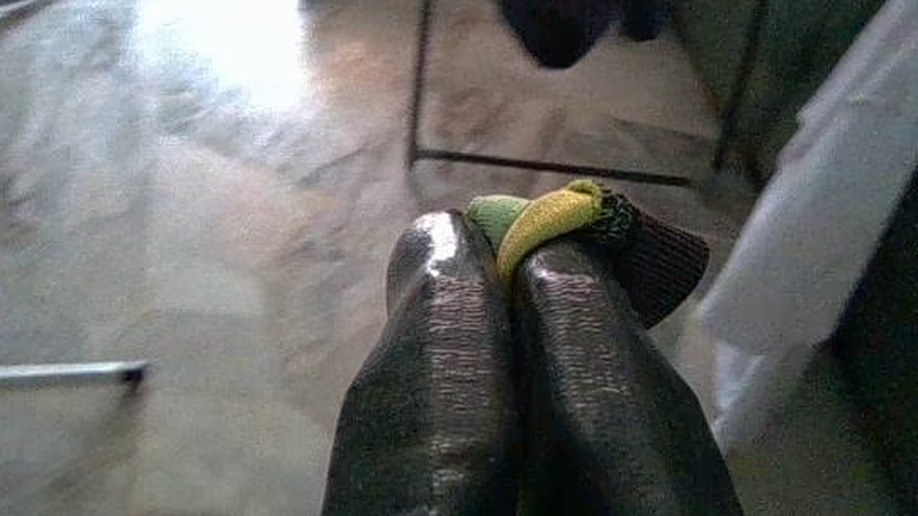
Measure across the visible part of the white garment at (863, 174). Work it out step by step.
Real span ≈ 10.9 cm
Edge pixels: (794, 138), (902, 195)
Span in pixels = sqrt((902 - 794)^2 + (195 - 138)^2) = 122 px
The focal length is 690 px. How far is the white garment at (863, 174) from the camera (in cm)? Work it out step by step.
Depth = focal length * real span / span in pixels = 690 * 10.9 / 122 = 61.6 cm
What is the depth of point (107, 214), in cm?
103.3
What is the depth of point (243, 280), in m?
0.984
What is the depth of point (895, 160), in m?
0.549
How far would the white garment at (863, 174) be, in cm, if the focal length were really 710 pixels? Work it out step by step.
Depth = focal length * real span / span in pixels = 710 * 10.9 / 122 = 63.4 cm
